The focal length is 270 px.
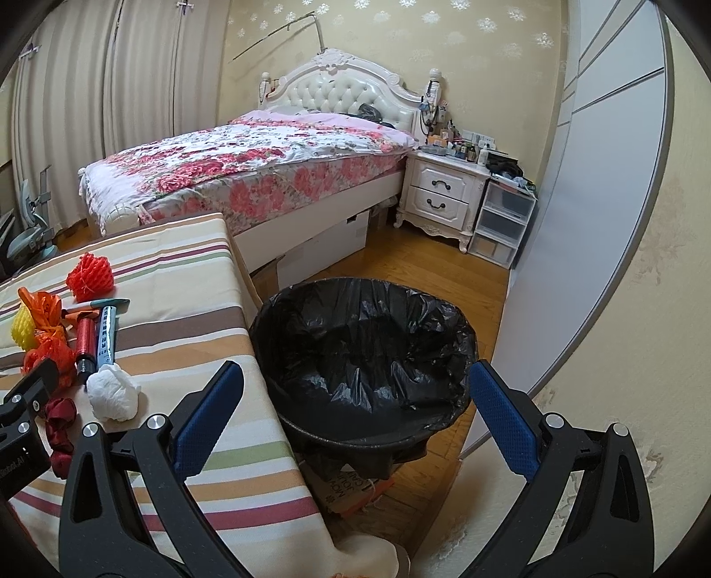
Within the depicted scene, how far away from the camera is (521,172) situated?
1.36m

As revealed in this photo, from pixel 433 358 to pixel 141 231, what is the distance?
0.51 meters

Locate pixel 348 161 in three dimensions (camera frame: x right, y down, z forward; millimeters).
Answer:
(-35, -564, 1140)

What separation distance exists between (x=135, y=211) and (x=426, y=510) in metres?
1.06

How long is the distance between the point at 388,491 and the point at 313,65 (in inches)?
115.87

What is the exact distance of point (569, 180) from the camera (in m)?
0.67

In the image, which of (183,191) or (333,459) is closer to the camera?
(333,459)

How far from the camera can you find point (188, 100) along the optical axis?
203.0 centimetres

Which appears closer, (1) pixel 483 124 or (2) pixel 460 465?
(2) pixel 460 465

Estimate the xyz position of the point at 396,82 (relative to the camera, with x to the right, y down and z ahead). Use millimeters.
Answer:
(307, -1583, 1676)

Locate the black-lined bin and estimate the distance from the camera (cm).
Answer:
(365,356), 39.9 cm

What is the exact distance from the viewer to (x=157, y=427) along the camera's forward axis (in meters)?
0.06

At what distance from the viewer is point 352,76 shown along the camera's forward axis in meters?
1.80

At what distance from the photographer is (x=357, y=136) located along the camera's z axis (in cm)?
130.4

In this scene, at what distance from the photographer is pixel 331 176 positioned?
1.09m

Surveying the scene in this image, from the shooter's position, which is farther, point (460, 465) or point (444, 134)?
point (444, 134)

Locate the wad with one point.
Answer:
(111, 394)

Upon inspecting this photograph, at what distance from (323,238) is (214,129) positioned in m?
1.47

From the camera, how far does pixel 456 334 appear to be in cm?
34.2
